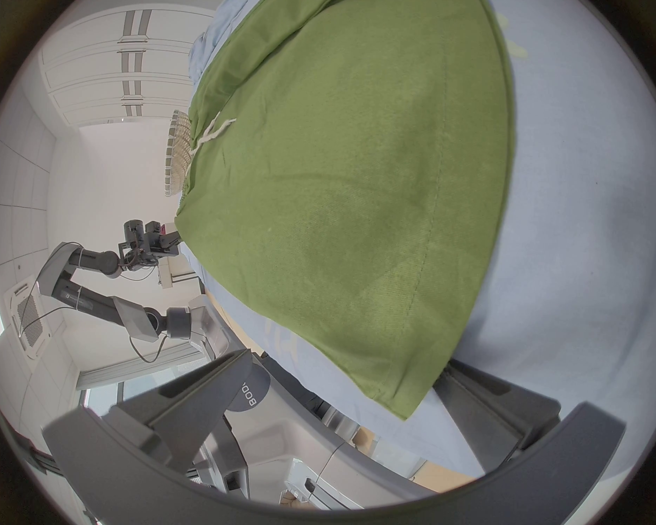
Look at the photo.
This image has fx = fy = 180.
Which sits in front relative to the camera, point 281,337 or point 286,122?
point 286,122
Let me know the depth of point 194,199.
10.2 in
Point 350,208 is how far from the camera?
3.1 in
Estimate the true distance between point 432,289 and point 359,345.
1.8 in
How far do you reckon point 281,337 is from point 194,199?
11.1 in
nearer the camera? point 432,289 or point 359,345
point 432,289
Give me the direct distance from point 350,208 to point 198,153.
13.5 in
